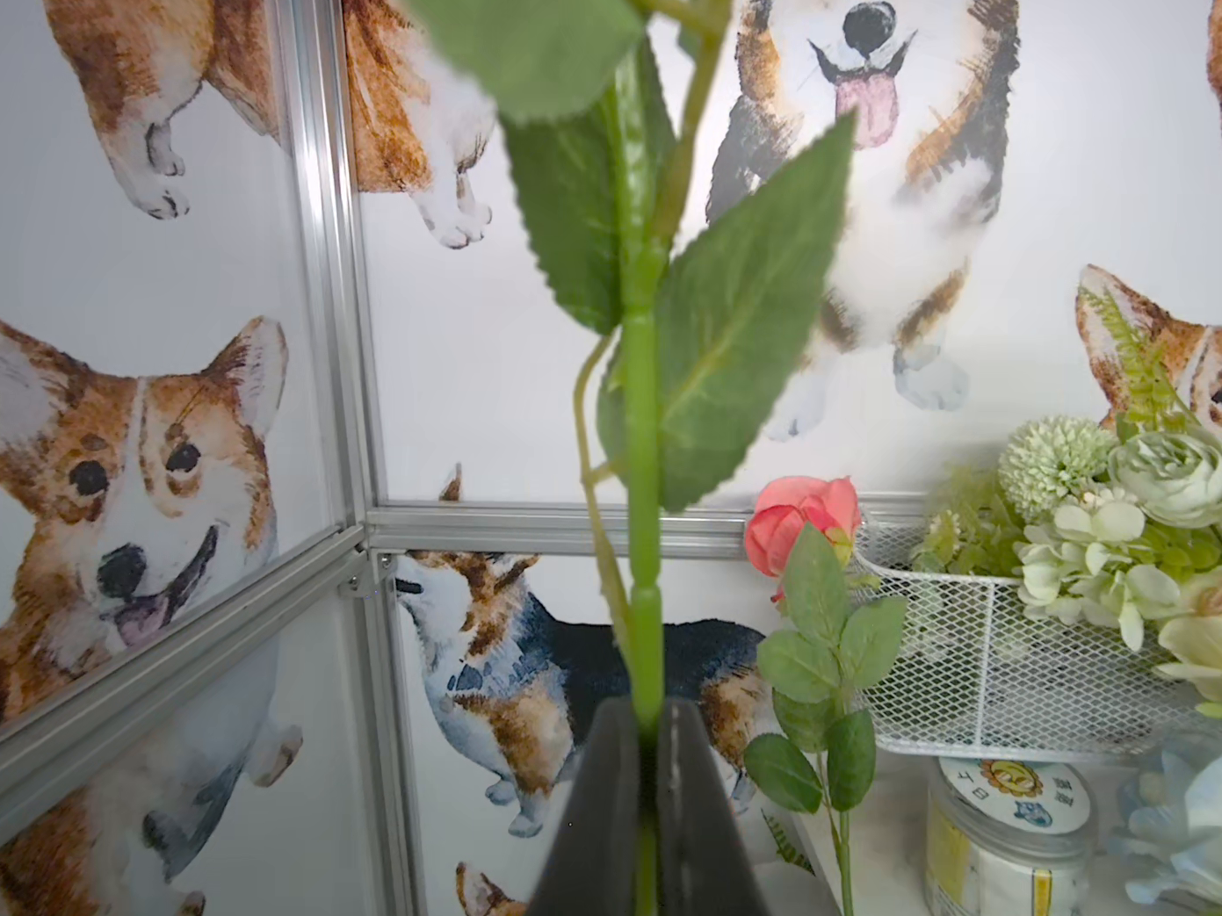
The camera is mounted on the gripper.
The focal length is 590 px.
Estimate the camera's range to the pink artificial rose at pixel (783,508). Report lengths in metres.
The depth of the pink artificial rose at pixel (783,508) is 0.361 m.
